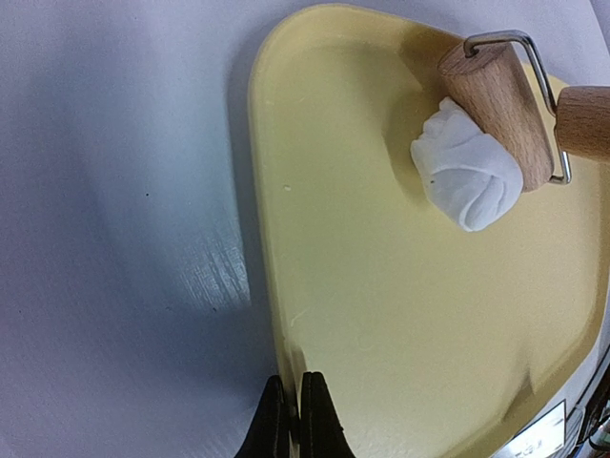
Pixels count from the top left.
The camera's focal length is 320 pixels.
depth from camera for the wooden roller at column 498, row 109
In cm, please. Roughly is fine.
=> 8 centimetres
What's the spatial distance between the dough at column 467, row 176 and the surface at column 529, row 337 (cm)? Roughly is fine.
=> 15 centimetres
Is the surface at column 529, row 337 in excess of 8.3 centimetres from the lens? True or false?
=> true
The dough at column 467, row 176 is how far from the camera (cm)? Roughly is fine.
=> 9 centimetres
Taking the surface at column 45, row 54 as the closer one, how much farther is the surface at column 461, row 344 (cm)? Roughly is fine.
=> 6 centimetres
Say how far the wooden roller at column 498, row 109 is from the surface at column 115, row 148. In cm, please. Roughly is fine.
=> 11 centimetres
